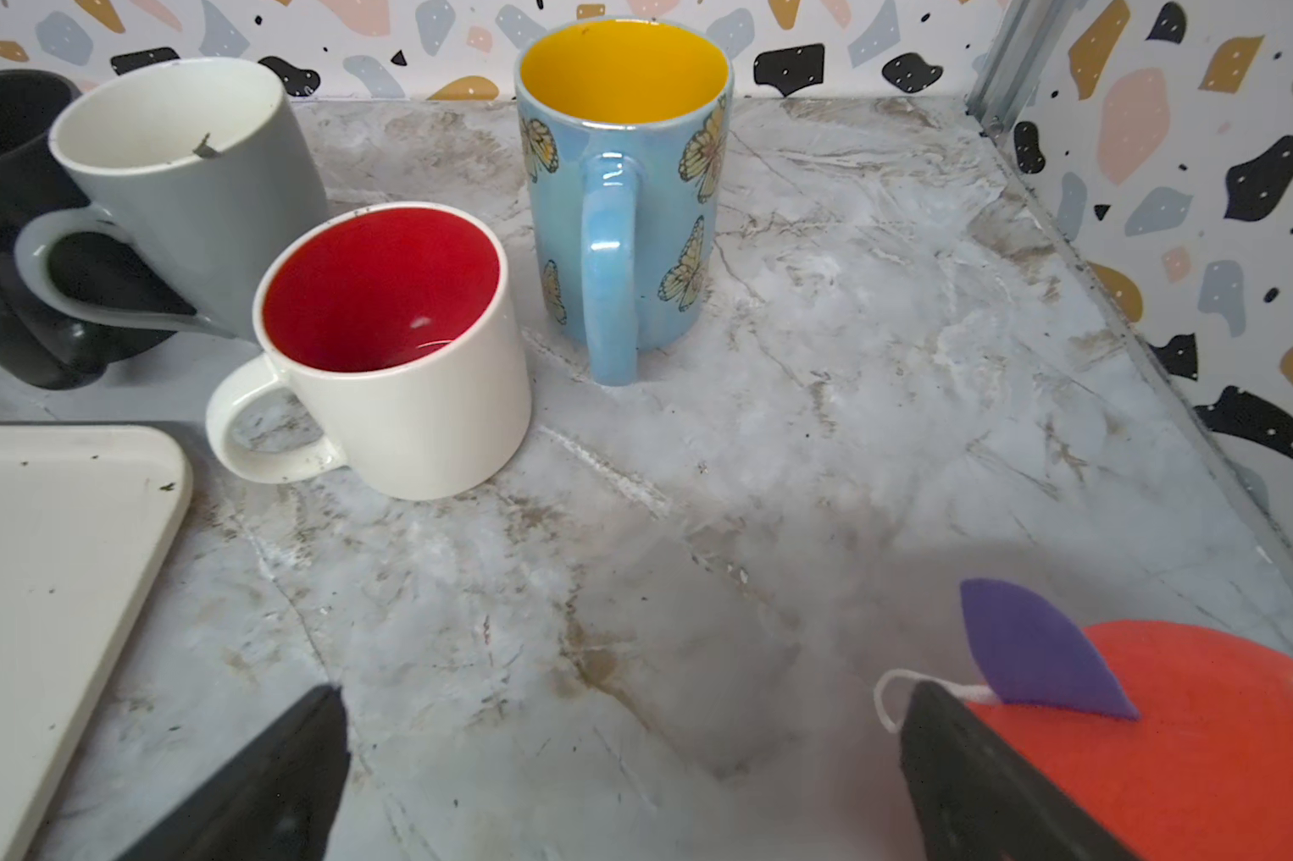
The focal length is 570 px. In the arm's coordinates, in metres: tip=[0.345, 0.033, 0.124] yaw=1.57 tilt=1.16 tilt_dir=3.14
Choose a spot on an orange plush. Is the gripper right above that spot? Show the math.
Orange plush: at (1234, 764)
Spot straight below the gripper: (620, 800)
Gap right in the picture: about 0.119 m
Gap up in the picture: about -0.005 m, ignoring height (the point only appears above the landing spot because of the viewpoint)
Picture right, in the arm's axes = (cos(yaw), sin(yaw)) = (cos(1.57), sin(1.57)) = (0.001, 1.000)
Picture up, in the arm's axes = (-sin(yaw), cos(yaw)) = (-1.000, 0.001)
Move = gap right * picture right + gap up * picture up = 0.119 * (0.001, 1.000) + (-0.005) * (-1.000, 0.001) = (0.005, 0.119) m
Target = tip + move = (0.345, 0.033) + (0.005, 0.119) = (0.350, 0.152) m
Distance to move = sqrt(0.005^2 + 0.119^2) = 0.119 m
Lined up (within 0.02 m)? 0.119 >= 0.02, so no
